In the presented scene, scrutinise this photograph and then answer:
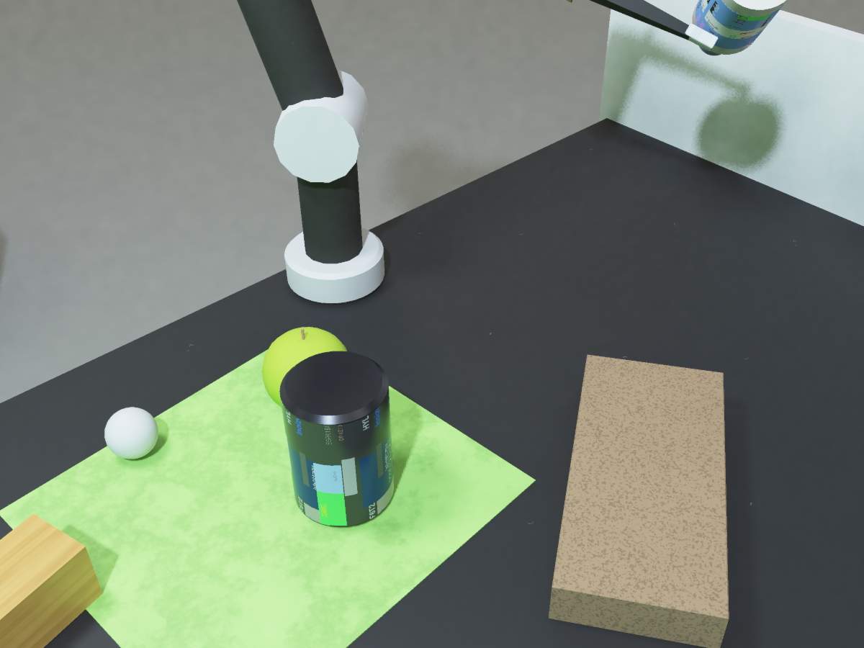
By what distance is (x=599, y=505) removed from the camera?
654 mm

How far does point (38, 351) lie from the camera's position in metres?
1.85

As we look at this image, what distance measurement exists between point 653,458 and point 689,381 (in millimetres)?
94

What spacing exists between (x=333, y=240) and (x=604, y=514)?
36.9 centimetres

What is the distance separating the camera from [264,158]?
2457 mm

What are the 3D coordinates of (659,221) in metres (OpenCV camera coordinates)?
(0.241, -0.109, 1.005)

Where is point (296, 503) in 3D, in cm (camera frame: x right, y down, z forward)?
(-10.0, 13.3, 70.2)

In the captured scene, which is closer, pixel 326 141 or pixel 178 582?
pixel 178 582

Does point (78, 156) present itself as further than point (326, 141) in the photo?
Yes

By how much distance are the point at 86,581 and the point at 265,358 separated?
0.22 meters

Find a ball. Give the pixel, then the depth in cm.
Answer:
[131,433], 71.5 cm

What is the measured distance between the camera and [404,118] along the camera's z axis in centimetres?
263.2

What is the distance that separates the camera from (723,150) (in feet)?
3.56

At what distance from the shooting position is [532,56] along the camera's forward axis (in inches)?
116.68

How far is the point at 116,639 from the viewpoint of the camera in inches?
24.13

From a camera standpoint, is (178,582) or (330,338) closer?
(178,582)

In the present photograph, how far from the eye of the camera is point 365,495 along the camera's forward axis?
2.183ft

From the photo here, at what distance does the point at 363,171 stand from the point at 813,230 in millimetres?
1547

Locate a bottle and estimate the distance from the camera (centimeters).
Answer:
[734, 21], 70.4 centimeters
